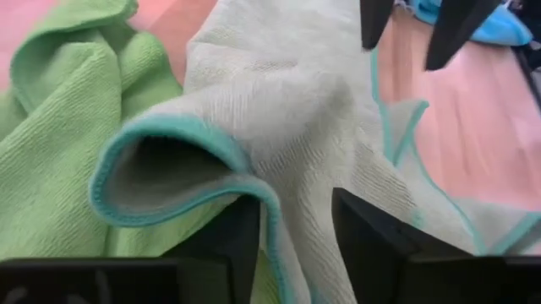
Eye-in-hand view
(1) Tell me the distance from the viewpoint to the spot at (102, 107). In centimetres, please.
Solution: 16.0
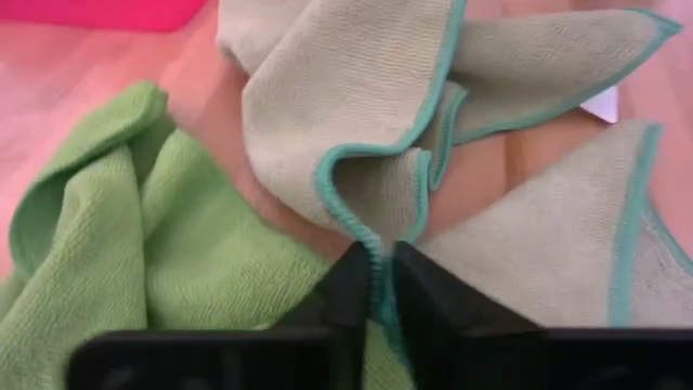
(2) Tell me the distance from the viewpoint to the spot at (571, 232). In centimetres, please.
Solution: 14.5
